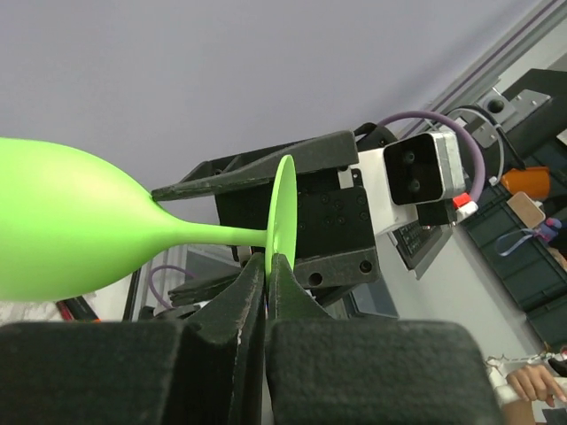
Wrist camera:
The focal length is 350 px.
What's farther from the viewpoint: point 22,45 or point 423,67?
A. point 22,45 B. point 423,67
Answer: B
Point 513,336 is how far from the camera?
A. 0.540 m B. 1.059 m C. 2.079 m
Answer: C
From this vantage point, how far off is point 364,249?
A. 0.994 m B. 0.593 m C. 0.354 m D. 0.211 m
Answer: D
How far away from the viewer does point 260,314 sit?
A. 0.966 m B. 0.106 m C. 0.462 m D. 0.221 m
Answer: B
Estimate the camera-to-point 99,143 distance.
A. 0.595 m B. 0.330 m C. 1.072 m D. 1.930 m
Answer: A
